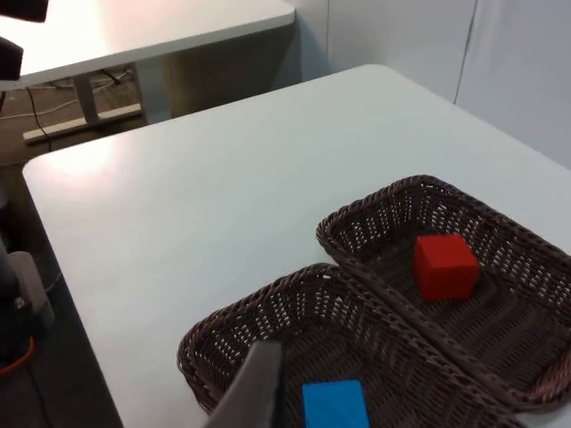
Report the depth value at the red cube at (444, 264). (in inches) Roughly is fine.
I'd say 22 inches.
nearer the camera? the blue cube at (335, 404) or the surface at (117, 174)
Looks like the blue cube at (335, 404).
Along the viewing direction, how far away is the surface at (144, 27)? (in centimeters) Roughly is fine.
Depth: 122 centimeters.
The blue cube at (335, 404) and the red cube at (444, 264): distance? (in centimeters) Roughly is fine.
That's roughly 20 centimeters.
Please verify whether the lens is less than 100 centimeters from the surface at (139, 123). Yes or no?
no
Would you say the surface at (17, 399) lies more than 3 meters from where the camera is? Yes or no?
no
